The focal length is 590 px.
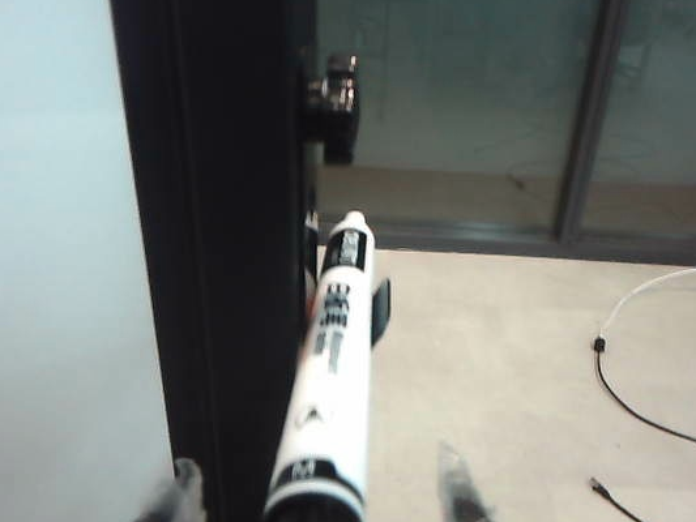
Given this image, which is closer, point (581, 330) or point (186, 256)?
point (186, 256)

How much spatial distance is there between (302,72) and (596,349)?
1.57 meters

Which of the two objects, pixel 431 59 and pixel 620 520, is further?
pixel 431 59

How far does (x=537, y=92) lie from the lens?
1.64 meters

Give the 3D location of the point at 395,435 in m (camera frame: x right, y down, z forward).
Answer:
(0.097, 0.360, 1.228)

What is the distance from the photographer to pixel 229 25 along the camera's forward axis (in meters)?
0.10

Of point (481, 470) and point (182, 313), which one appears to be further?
point (481, 470)

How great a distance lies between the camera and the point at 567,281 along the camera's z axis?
1813 mm

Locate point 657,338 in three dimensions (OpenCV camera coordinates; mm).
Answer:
(835, 210, 1575)

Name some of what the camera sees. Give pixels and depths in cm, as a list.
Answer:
- pen [328,398]: 10.6 cm

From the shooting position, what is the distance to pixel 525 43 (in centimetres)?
157.7

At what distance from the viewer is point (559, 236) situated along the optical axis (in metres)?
1.85

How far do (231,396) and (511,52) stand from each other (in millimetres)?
1637

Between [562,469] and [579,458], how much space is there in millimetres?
53

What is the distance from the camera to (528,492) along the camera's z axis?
3.656 feet

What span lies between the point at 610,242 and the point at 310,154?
192.7 centimetres

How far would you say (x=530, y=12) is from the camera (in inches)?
60.43

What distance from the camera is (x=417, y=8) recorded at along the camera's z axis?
1536mm
